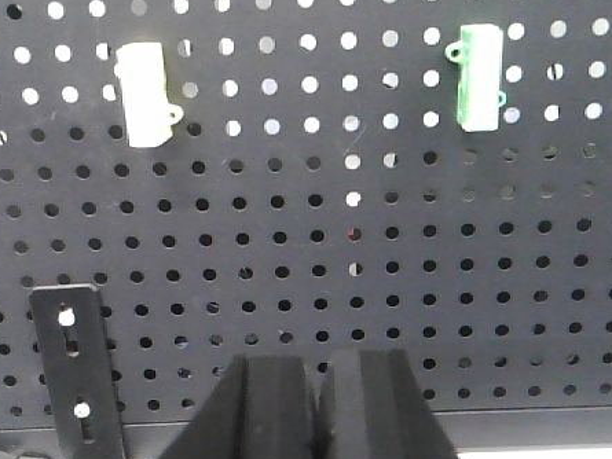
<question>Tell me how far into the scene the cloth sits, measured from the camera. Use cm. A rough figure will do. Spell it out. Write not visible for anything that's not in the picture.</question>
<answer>not visible</answer>
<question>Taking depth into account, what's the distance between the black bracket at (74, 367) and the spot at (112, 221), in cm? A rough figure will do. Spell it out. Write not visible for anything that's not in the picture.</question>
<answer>Seven centimetres.</answer>
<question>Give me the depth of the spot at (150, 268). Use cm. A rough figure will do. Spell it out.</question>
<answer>Twenty-nine centimetres.</answer>
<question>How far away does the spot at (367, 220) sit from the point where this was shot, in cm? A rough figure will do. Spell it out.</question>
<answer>Twenty-nine centimetres.</answer>
